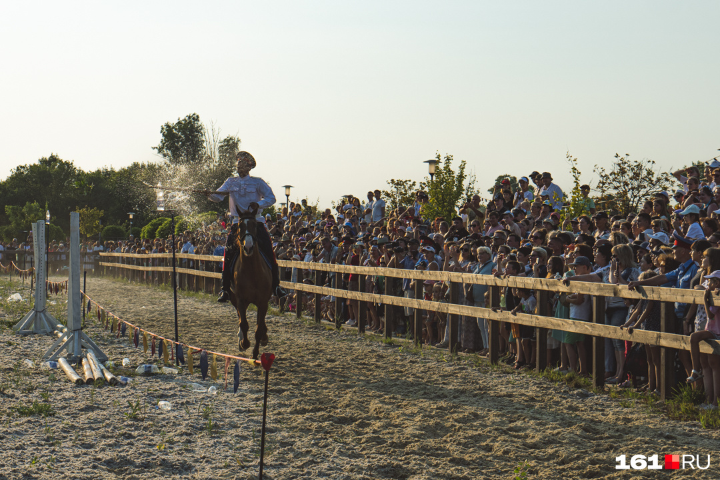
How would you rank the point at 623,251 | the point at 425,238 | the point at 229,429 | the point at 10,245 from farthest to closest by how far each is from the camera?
the point at 10,245
the point at 425,238
the point at 623,251
the point at 229,429

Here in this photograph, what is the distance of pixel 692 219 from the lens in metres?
9.84

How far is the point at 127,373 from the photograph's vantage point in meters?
9.30

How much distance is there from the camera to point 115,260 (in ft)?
119

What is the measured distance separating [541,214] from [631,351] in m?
5.65

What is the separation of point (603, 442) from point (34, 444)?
17.2 feet

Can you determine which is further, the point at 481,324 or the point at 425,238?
the point at 425,238

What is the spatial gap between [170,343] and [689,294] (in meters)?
8.39

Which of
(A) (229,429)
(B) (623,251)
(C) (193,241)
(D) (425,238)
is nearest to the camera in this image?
(A) (229,429)

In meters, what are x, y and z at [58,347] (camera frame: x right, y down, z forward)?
(-4.72, 1.68, 10.38)

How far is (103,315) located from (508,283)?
31.7 ft

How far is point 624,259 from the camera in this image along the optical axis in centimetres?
850

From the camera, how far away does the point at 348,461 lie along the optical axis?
566cm

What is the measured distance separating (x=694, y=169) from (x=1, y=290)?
2212 cm

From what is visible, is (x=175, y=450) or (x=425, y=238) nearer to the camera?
(x=175, y=450)

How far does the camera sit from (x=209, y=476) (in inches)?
208

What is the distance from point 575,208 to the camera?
15.8 meters

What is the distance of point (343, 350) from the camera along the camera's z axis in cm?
1155

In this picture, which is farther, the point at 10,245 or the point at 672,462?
the point at 10,245

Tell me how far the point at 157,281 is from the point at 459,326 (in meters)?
20.1

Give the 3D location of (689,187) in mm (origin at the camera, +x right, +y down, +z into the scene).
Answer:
(5952, -947, 11992)

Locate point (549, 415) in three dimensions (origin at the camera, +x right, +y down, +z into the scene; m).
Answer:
(2.04, 1.89, 7.14)

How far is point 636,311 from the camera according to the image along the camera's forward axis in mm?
7773
